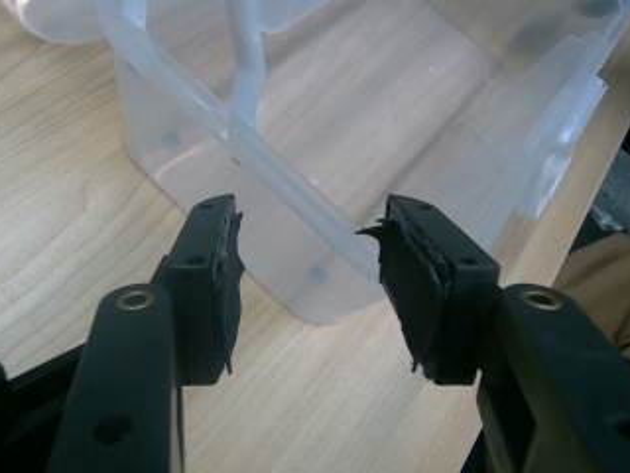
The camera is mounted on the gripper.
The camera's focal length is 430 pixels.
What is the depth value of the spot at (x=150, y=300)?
~7.2 centimeters.
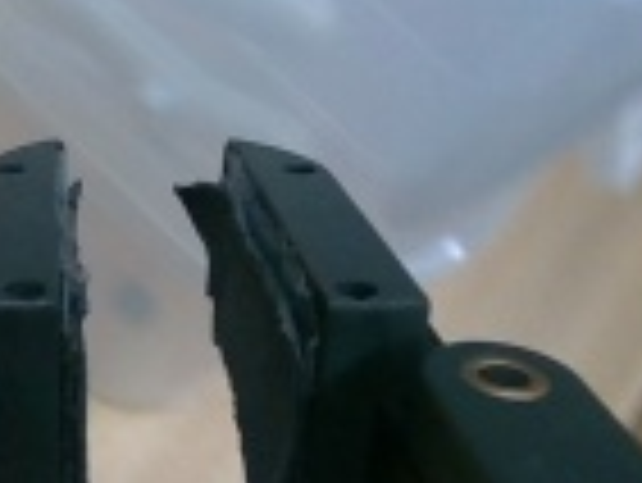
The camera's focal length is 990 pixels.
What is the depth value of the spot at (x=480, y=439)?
~7.3 centimeters.
